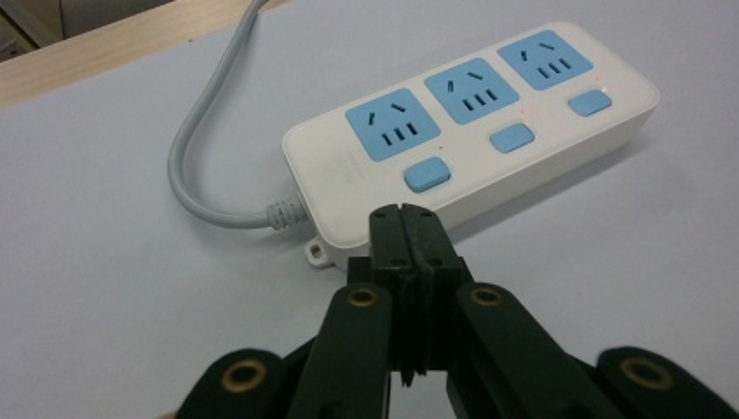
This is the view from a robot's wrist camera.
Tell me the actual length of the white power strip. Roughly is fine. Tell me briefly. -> Roughly 17 cm at its longest.
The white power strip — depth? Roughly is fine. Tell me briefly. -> It's about 17 cm away.
